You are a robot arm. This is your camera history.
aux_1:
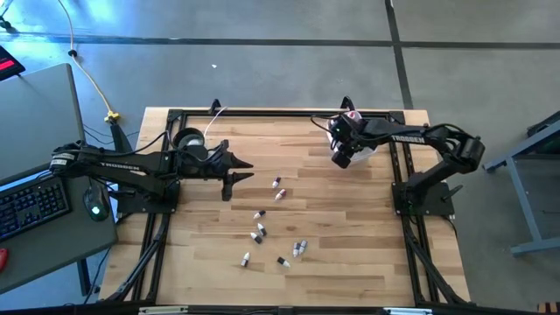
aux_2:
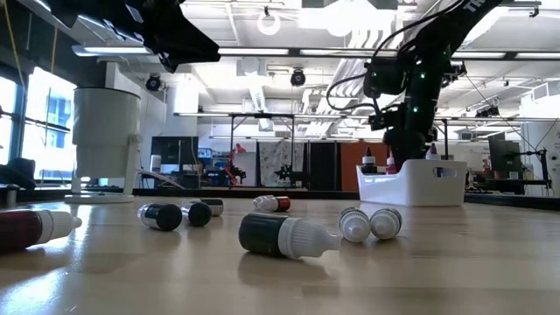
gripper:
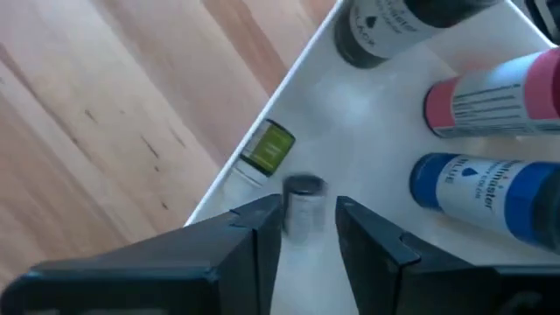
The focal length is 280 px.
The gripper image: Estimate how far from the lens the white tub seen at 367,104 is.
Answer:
16.0 cm.
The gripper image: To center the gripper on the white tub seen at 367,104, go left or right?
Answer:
Right.
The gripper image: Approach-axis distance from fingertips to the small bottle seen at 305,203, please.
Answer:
2.8 cm.
